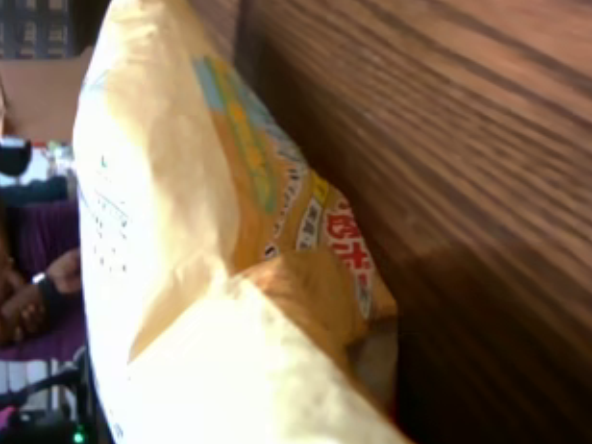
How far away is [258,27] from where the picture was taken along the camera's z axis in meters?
0.180

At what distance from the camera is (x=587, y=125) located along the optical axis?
7.0 cm

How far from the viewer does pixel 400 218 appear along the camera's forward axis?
108 mm

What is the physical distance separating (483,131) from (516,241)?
1.7 centimetres

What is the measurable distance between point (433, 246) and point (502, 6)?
0.037 meters

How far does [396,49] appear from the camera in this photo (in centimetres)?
10.9

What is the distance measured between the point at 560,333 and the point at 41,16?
0.504 meters

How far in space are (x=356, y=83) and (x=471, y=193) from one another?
43 mm

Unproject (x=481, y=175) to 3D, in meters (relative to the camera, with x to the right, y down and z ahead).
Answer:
(0.027, -0.007, 0.088)

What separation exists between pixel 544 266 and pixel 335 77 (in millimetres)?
70

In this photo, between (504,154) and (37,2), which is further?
(37,2)

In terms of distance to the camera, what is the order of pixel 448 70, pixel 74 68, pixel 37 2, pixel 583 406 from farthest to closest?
pixel 74 68 → pixel 37 2 → pixel 448 70 → pixel 583 406

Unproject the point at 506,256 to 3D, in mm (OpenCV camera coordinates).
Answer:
(28, 5, 83)

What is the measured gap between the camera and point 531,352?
3.13 inches

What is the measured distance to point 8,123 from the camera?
2.825ft

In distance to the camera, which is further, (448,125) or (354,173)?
(354,173)

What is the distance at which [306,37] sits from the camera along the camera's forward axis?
0.146 metres

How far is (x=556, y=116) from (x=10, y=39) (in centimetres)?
50.6

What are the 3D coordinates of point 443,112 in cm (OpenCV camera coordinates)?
(2.3, -1.7, 9.6)

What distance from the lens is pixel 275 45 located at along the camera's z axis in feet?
0.545

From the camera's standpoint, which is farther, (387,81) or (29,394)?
(29,394)

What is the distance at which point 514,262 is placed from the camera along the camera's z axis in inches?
3.23

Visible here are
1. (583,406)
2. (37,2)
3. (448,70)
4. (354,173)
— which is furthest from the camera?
(37,2)
